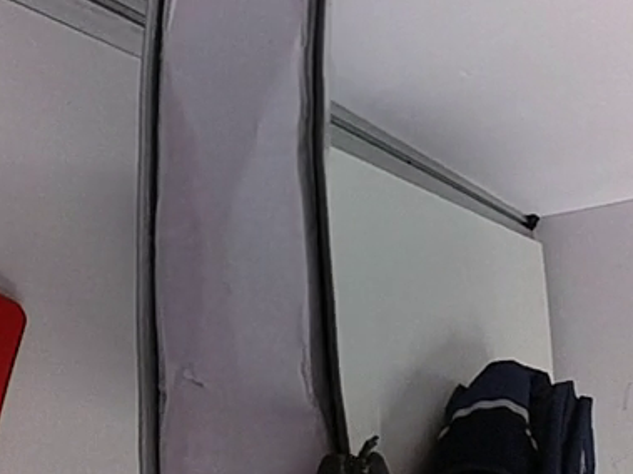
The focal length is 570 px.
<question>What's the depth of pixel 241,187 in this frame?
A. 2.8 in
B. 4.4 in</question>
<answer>B</answer>
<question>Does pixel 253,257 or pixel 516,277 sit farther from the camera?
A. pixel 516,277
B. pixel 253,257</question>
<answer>A</answer>
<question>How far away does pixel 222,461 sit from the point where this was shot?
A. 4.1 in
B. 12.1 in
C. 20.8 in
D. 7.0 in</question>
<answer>A</answer>
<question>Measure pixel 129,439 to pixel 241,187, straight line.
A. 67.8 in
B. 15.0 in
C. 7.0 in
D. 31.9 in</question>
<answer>C</answer>
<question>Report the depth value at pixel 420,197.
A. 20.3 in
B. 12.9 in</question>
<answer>A</answer>
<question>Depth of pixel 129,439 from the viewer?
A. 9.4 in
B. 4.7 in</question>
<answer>A</answer>
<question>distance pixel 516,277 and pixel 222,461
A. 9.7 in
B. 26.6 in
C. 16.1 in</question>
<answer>B</answer>
